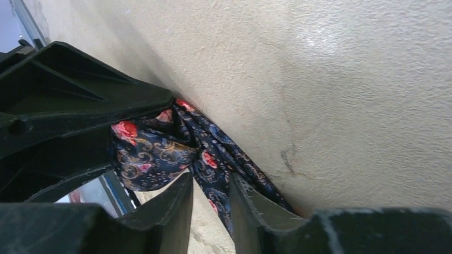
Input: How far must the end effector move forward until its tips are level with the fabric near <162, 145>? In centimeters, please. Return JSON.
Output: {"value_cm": 1.7}
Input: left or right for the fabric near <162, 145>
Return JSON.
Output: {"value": "left"}
